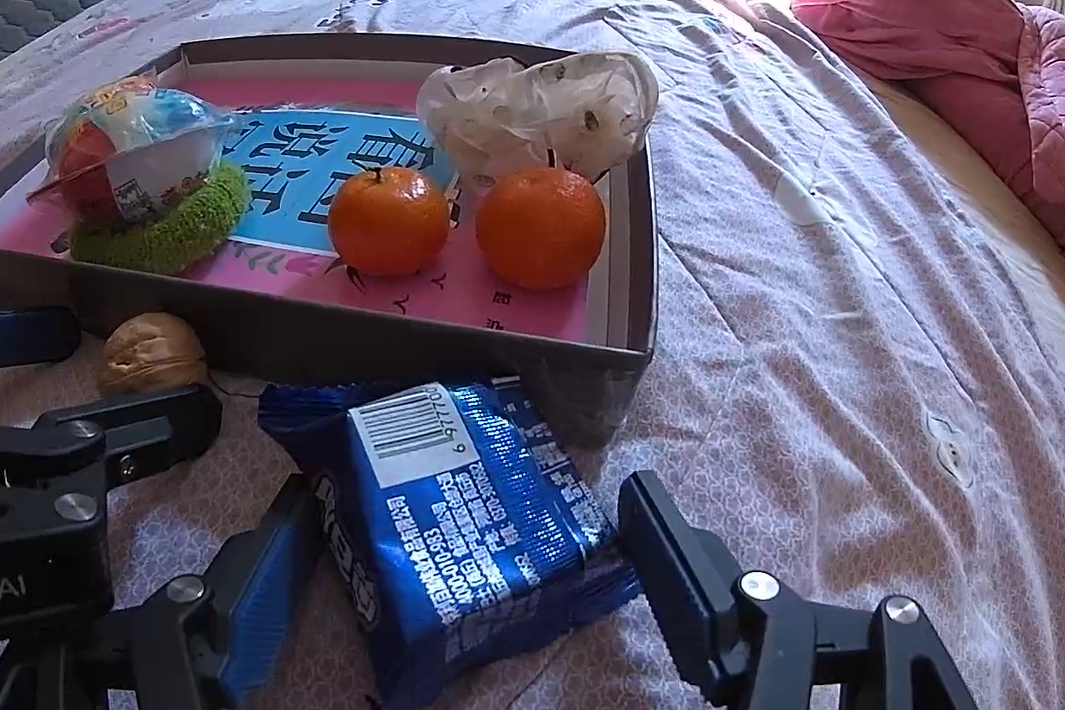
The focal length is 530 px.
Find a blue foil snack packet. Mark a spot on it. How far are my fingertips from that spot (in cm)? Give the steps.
Where the fingertips would meet: pixel (478, 489), depth: about 12.9 cm
Blue foil snack packet: pixel (472, 544), depth: about 8.8 cm
Forward = object depth - fingertip depth = 8.8 - 12.9 = -4.1 cm
Right of the fingertips: about -0.1 cm
Down from the fingertips: about -0.2 cm
Distance = sqrt(forward^2 + right^2 + down^2) = sqrt((-4.1)^2 + (-0.1)^2 + (-0.2)^2) = 4.1 cm
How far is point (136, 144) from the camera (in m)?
0.135
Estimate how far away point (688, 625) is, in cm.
7.1
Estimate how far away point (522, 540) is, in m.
0.090
